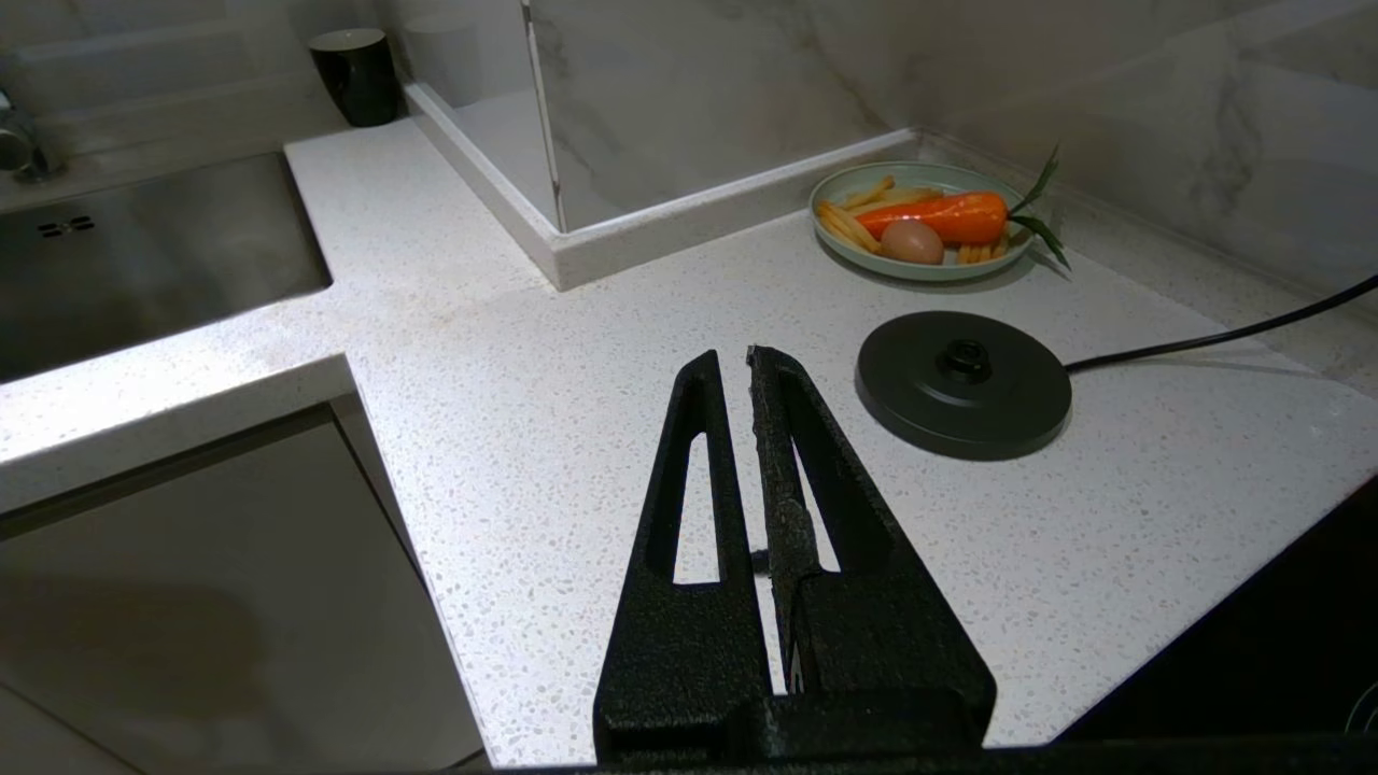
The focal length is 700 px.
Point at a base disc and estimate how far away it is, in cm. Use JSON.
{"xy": [960, 383], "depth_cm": 45.4}
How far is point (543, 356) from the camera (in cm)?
51.9
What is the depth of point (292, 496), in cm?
58.8
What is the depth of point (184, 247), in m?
0.862
